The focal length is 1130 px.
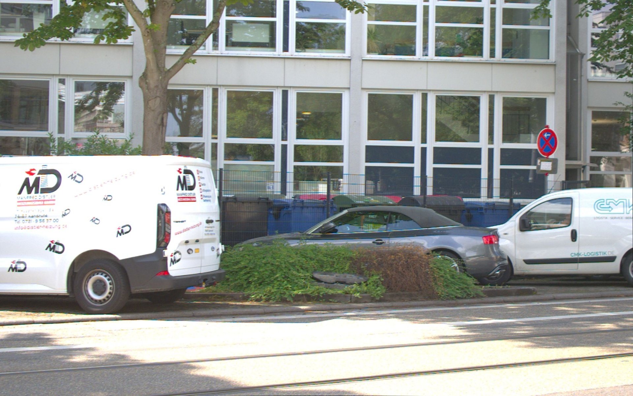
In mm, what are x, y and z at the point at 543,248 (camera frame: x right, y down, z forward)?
(3946, 927, 19439)

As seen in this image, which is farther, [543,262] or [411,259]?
[543,262]

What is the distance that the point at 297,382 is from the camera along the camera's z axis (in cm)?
827

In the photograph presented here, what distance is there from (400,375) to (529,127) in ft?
83.8

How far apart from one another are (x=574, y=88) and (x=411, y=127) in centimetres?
583

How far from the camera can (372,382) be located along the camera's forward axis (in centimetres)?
835

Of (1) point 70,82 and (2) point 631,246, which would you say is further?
(1) point 70,82

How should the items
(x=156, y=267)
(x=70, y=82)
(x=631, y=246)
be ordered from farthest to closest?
1. (x=70, y=82)
2. (x=631, y=246)
3. (x=156, y=267)

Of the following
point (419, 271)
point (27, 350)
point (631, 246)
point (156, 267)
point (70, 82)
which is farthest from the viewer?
point (70, 82)

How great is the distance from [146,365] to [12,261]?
543cm

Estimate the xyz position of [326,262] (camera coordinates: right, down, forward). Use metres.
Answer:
(0.17, 0.99, 16.39)

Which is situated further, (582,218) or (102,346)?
(582,218)

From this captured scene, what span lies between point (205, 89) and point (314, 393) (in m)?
21.9

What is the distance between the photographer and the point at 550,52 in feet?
98.9

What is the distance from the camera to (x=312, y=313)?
1366 cm

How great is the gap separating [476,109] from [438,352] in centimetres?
2489

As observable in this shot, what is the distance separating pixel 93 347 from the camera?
9.99 metres

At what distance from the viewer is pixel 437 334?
1142cm

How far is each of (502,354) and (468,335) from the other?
1.36 meters

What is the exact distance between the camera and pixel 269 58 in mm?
29235

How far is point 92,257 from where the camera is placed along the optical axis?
13856 millimetres

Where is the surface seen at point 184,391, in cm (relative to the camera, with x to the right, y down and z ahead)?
(-90, 135, 781)

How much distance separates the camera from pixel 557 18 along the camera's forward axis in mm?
30157
